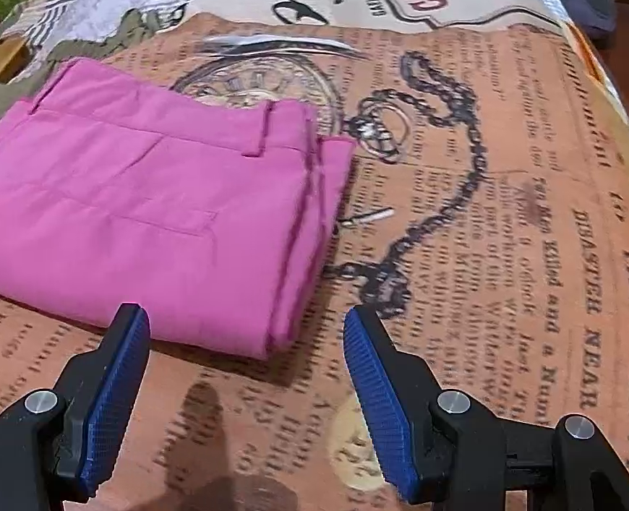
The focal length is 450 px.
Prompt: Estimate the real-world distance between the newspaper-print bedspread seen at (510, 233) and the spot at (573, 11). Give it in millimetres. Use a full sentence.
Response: The real-world distance between the newspaper-print bedspread seen at (510, 233) and the spot at (573, 11) is approximately 1268 mm.

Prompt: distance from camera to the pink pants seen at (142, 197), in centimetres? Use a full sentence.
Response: The estimated depth of the pink pants seen at (142, 197) from the camera is 18.9 cm.

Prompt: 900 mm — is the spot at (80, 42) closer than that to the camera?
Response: Yep.

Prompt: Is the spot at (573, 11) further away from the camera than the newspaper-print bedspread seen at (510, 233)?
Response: Yep.

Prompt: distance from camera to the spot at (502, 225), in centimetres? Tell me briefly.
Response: The depth of the spot at (502, 225) is 22.1 cm.

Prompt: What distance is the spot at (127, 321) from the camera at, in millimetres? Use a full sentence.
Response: In this image, the depth of the spot at (127, 321) is roughly 102 mm.

